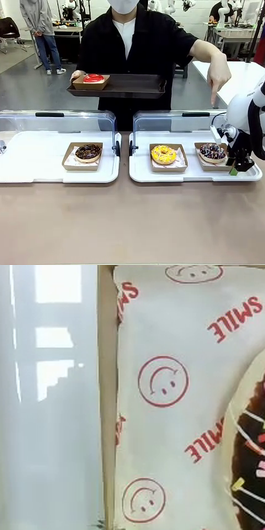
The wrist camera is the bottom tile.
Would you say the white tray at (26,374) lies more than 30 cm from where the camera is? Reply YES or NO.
NO

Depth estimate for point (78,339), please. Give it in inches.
5.8 in

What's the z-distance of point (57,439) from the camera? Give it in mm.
152 mm

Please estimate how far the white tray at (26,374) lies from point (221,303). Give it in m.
0.070 m

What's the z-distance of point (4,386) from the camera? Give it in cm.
14.6 cm

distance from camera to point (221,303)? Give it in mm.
149 mm

